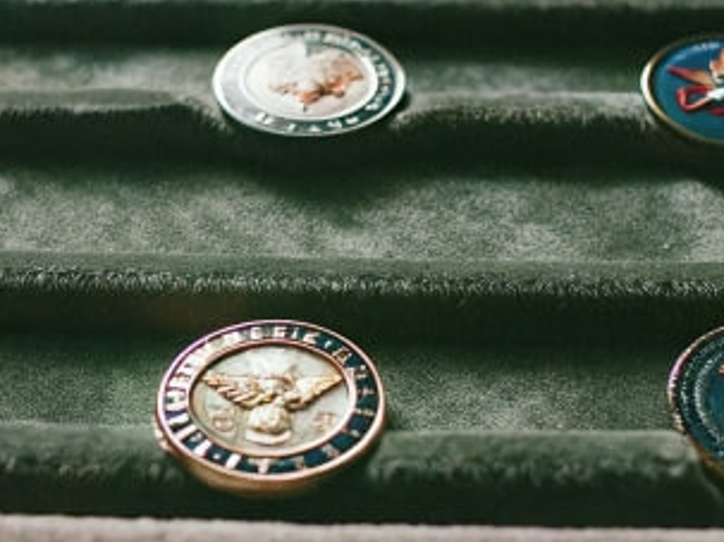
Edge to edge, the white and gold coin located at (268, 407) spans 40 mm.
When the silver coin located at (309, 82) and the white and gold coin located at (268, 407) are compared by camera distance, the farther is the silver coin.
